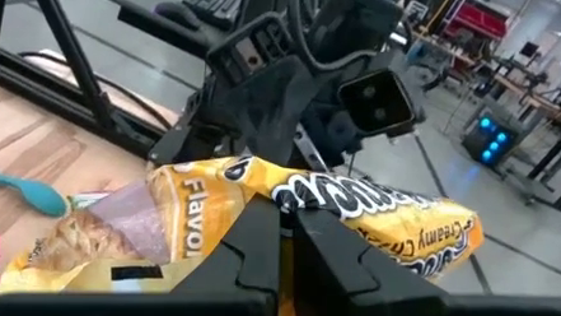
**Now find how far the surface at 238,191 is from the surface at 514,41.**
19.3 ft

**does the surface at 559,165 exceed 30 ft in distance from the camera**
no

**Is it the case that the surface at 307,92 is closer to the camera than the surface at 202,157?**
yes

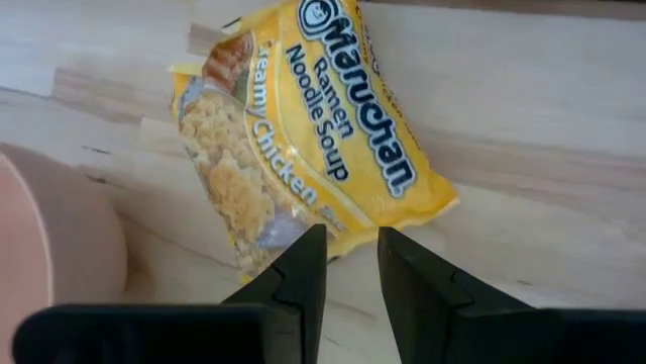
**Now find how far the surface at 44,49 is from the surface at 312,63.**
0.8 ft

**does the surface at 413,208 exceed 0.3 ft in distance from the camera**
yes

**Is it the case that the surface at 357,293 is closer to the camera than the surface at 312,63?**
no

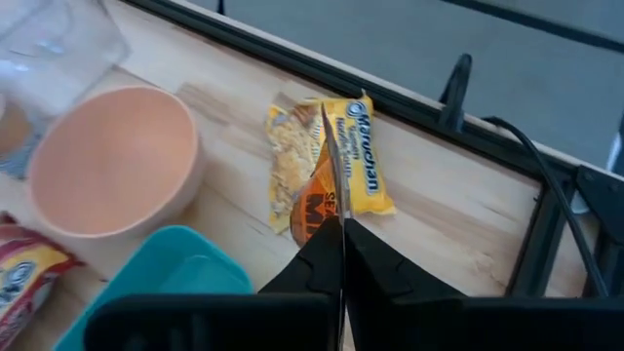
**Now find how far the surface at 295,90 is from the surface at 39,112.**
1.1 ft

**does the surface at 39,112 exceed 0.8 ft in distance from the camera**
yes

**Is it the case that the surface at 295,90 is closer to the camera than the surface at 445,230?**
no

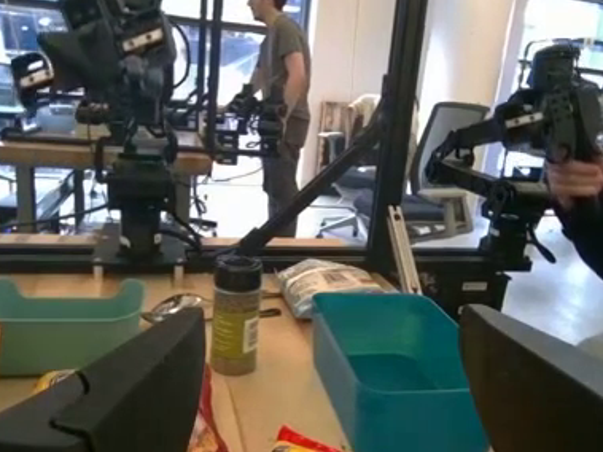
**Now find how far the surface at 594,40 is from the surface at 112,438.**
18.2 ft

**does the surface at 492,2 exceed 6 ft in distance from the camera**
yes

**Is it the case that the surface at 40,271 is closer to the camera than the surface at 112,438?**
no

